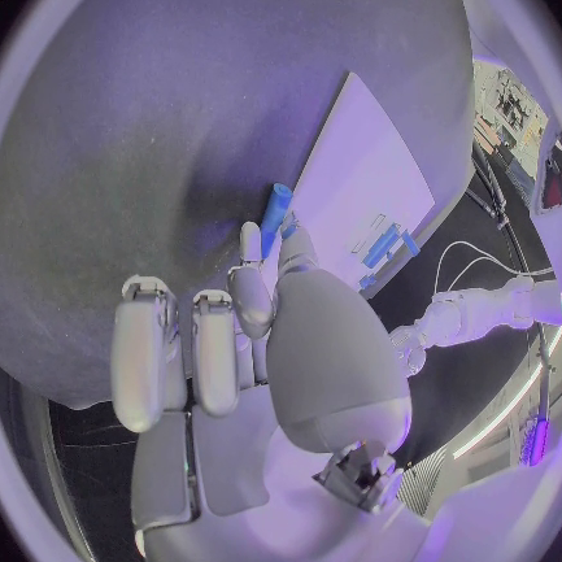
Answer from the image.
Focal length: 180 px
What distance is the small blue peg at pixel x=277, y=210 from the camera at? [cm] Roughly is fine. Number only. 11
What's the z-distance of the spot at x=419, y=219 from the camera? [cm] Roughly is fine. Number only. 31
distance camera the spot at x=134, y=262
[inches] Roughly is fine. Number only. 4
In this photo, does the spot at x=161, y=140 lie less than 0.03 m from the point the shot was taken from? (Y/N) N.
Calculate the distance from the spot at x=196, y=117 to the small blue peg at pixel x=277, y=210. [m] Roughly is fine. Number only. 0.07
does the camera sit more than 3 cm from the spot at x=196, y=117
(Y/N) Y.
